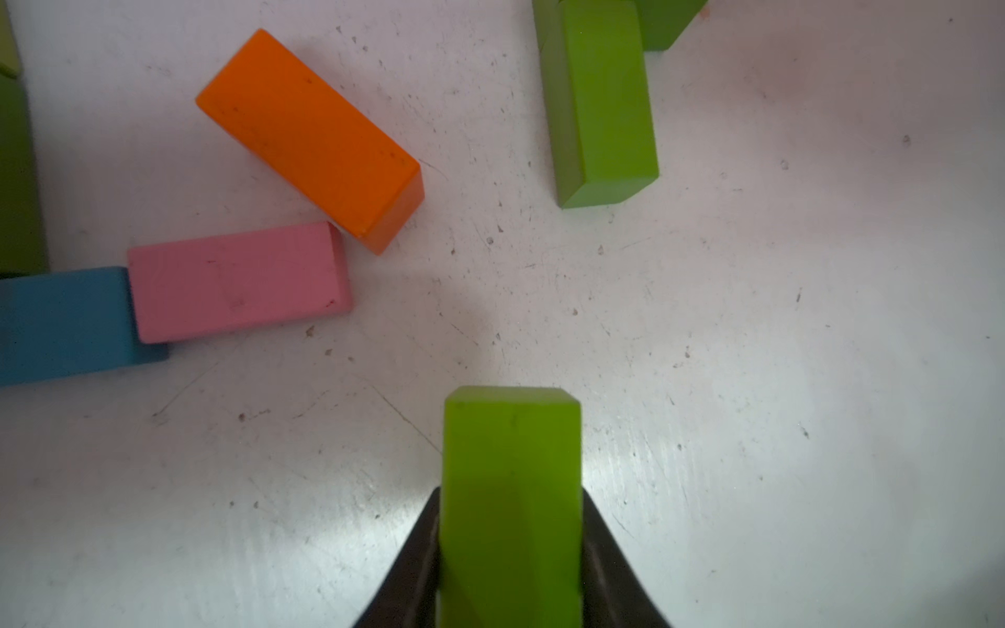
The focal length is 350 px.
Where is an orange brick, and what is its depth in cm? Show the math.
Location: (310, 138)
Endpoints: (285, 179), (351, 103)
Apparent size = √((351 − 285)² + (179 − 103)²) = 101 px
True size ≈ 2.9 cm
Distance = focal length × true size / apparent size = 350 × 2.9 / 101 = 10.0 cm
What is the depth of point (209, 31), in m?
0.126
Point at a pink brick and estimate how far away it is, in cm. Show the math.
Location: (238, 280)
Endpoints: (232, 234), (246, 328)
Apparent size = √((246 − 232)² + (328 − 234)²) = 95 px
True size ≈ 2.9 cm
Distance = focal length × true size / apparent size = 350 × 2.9 / 95 = 10.7 cm
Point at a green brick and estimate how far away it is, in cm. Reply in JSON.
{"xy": [511, 435], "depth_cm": 7.8}
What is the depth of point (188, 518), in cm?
12.1
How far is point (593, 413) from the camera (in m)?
0.147
